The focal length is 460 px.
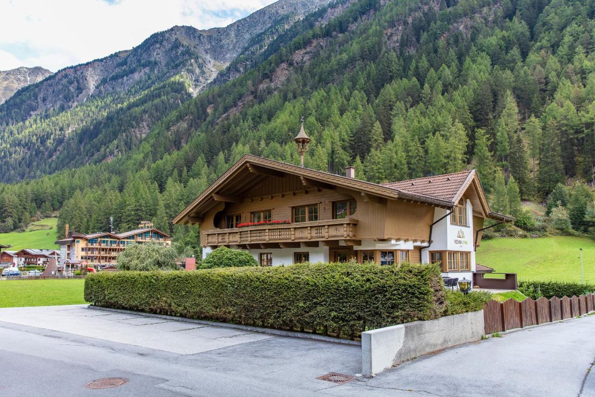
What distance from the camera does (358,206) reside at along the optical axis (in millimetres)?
23094

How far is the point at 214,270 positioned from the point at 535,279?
1295 inches

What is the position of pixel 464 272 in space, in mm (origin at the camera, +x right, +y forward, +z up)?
(10173, 28125, -4499)

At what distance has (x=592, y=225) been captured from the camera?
61.6 meters

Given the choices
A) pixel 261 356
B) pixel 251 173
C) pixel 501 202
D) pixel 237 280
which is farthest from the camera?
pixel 501 202

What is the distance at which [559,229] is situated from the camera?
207 feet

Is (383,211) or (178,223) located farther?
(178,223)

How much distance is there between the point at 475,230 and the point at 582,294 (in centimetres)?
777

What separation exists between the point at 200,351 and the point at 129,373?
290 cm

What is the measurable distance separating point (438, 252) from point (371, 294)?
49.3 ft

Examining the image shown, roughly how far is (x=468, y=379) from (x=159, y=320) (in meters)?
13.1

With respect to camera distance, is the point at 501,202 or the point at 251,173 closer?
the point at 251,173

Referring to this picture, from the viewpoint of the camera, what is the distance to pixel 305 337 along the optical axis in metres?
14.0

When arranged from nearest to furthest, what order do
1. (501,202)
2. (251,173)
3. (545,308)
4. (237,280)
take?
(237,280), (545,308), (251,173), (501,202)

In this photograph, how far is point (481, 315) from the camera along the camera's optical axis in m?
13.5

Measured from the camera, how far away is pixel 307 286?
13.8 metres

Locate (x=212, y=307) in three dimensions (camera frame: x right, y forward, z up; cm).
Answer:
(-314, 1703, -403)

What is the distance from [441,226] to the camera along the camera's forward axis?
2573 cm

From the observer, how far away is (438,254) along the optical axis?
85.9 ft

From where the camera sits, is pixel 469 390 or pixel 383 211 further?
pixel 383 211

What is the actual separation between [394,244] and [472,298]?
965 centimetres

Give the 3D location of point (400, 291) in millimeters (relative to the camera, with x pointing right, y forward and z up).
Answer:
(2618, 11695, -2353)

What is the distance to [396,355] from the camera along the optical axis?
399 inches
